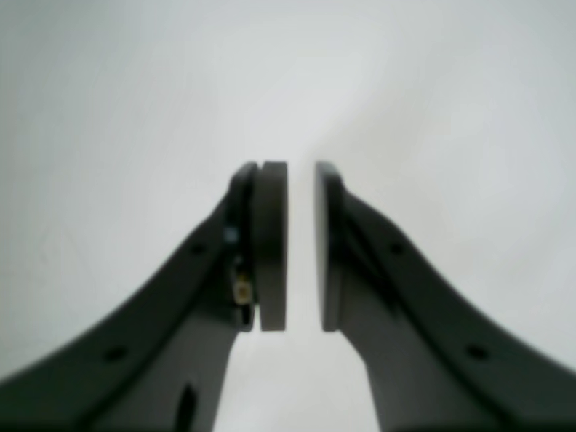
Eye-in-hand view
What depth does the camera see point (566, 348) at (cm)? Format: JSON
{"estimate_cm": 21.5}
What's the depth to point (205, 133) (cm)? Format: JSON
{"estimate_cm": 21.6}
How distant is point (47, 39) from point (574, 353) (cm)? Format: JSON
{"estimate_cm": 33.4}
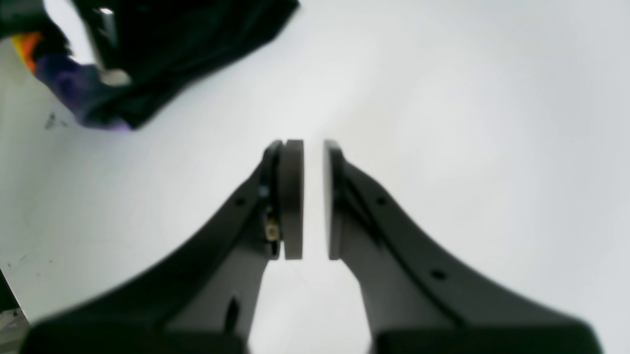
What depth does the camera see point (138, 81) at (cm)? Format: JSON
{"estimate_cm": 21.2}
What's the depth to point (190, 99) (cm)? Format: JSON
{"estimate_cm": 21.9}
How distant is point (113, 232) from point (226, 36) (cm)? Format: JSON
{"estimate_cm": 17.2}
